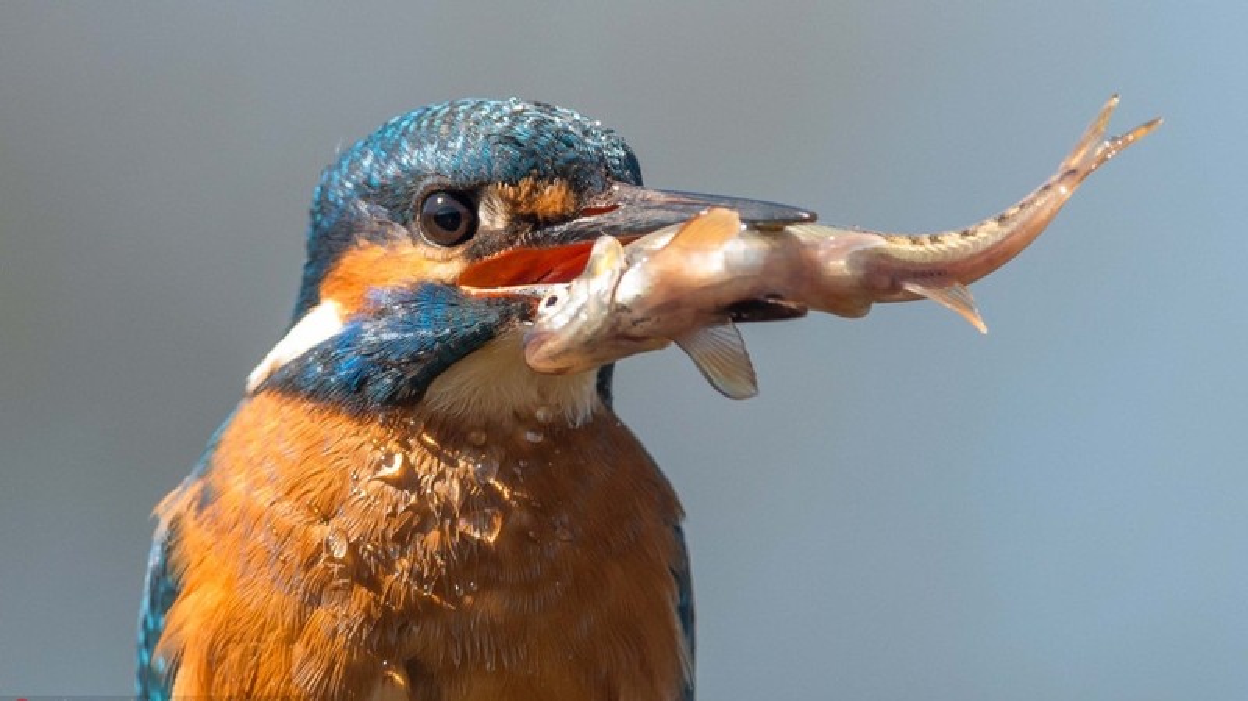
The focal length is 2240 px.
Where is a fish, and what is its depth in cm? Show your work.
Location: (780, 278)
Endpoints: (523, 339), (1159, 124)
Size in the image = sqrt((1159 - 523)^2 + (339 - 124)^2) = 671 px
True size: about 8.2 cm
Depth = focal length * true size / size in the image = 2240 * 8.2 / 671 = 27.4 cm
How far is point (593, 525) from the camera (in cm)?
34.1
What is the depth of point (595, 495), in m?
0.343
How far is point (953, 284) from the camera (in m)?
0.272
